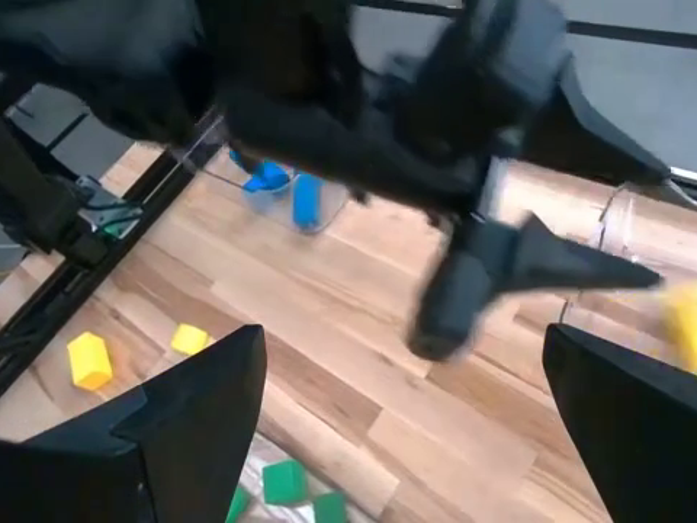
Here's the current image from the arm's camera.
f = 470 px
(1) If pixels are streamed from the bottom row upward, does the small yellow block at (90, 368) arrive after the green block at (285, 474)?
[a] yes
[b] no
Solution: a
(2) In a left-right flipped copy of this picture, which side would the small yellow block at (90, 368) be on relative to the green block at (285, 474), left or right?
[a] right
[b] left
Solution: a
(3) If the arm adds an item to the right end of the row formed by the green block at (285, 474) and the small yellow block at (90, 368), which one does it go next to, the small yellow block at (90, 368) or the green block at (285, 474)?
[a] the green block
[b] the small yellow block
Solution: a
